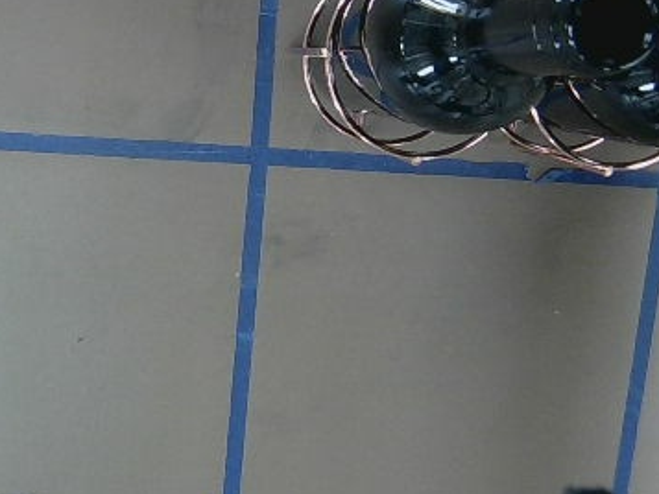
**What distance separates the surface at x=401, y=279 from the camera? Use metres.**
~0.500 metres

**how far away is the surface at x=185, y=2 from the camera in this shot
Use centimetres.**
~44.5 centimetres

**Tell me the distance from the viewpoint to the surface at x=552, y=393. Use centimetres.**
~53.3 centimetres

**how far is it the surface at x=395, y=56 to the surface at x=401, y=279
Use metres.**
~0.211 metres

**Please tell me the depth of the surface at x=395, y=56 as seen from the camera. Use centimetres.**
~30.8 centimetres

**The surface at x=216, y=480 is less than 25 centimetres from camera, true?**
nope

